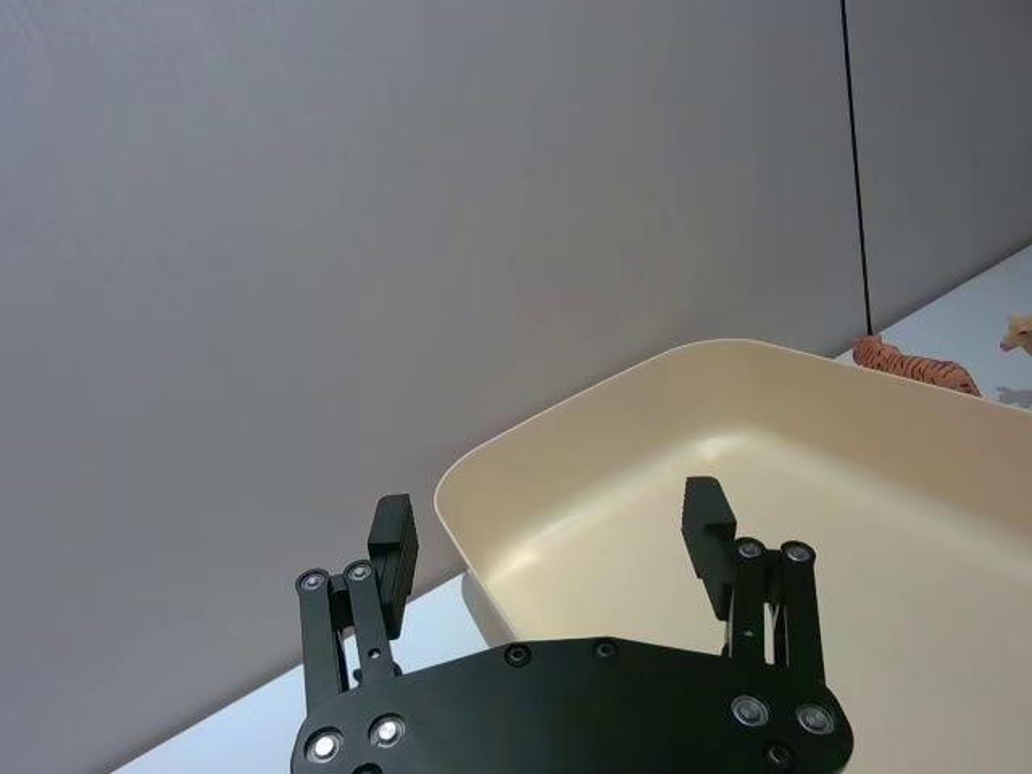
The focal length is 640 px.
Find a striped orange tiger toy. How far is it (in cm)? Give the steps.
Location: (873, 353)
Opposite edges: (854, 346), (972, 380)
Span in the image = sqrt((972 - 854)**2 + (380 - 346)**2) = 123 px
True span ~ 8.2 cm
Depth = focal length * true span / span in the image = 640 * 8.2 / 123 = 42.7 cm
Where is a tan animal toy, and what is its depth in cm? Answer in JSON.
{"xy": [1019, 326], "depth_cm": 39.5}
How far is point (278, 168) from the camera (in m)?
0.31
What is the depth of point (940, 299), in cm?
59.7
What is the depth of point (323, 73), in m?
0.31
